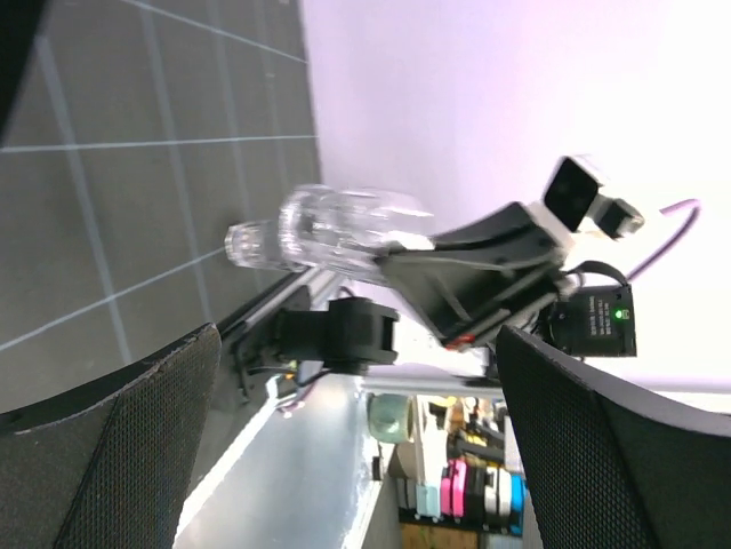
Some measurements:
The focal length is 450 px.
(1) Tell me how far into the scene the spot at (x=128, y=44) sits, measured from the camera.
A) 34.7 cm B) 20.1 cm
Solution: A)
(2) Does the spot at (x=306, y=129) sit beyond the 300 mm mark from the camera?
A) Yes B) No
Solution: A)
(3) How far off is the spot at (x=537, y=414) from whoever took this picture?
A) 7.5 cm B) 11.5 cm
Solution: B)
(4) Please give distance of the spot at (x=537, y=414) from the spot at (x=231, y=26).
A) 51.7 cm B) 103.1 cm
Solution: A)
